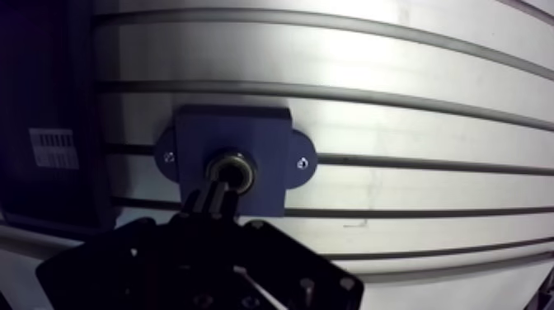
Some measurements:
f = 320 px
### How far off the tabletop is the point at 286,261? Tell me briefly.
It's 0.129 meters up.

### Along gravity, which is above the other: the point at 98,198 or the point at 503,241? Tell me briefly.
It's the point at 98,198.

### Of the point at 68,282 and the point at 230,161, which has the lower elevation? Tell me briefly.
The point at 230,161 is lower.

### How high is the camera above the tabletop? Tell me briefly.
The camera is at 0.211 meters.

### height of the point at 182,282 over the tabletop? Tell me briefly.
Its height is 0.145 meters.

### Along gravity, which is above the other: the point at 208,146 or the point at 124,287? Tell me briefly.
The point at 124,287 is higher.

